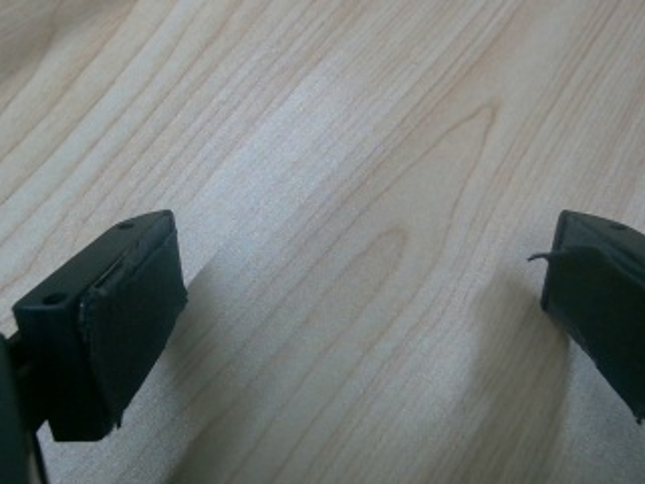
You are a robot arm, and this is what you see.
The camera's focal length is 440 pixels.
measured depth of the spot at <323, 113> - 0.122 metres
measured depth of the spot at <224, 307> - 0.099 metres
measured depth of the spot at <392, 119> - 0.121 metres
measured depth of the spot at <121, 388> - 0.068 metres
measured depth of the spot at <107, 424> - 0.064 metres
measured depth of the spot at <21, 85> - 0.128 metres
